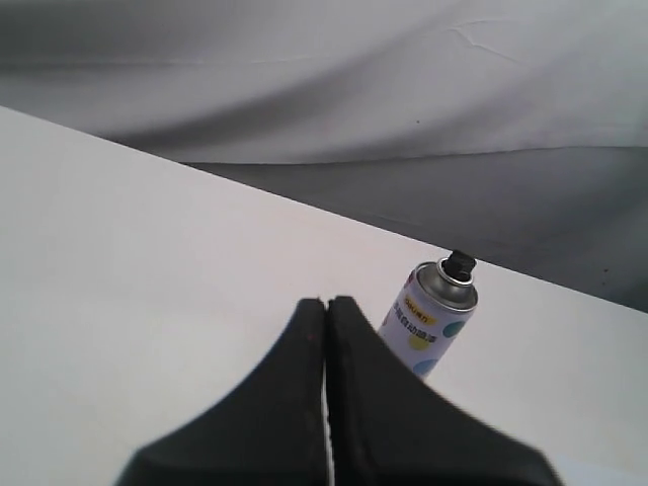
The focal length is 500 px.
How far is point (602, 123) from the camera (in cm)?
88.4
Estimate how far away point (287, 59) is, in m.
0.82
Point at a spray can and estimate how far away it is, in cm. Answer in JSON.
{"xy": [434, 317], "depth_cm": 40.2}
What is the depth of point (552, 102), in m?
0.86
